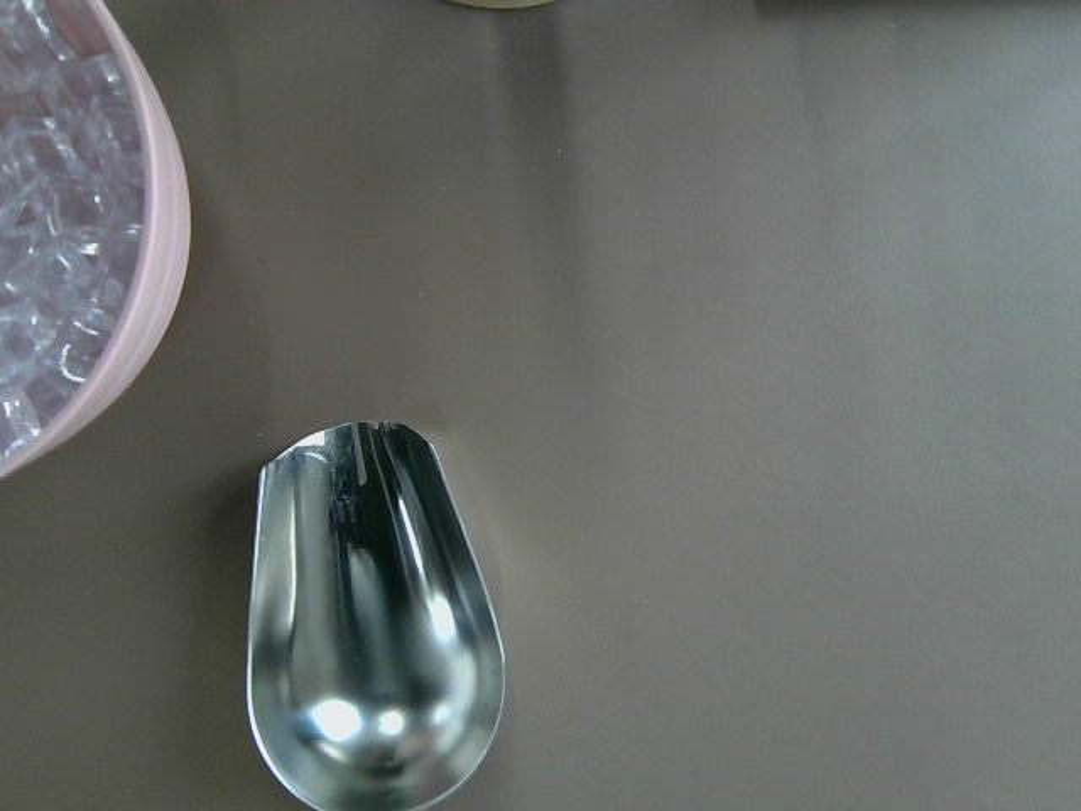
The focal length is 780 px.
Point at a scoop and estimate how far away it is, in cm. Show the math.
Location: (372, 619)
Edge pixels: (249, 616), (495, 616)
Apparent size = 495 − 249 = 246 px
Actual size ≈ 9.4 cm
Depth = focal length × actual size ÷ apparent size = 780 × 9.4 ÷ 246 = 29.8 cm
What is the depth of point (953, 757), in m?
0.33
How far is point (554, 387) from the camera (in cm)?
32.8
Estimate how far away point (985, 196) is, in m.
0.33
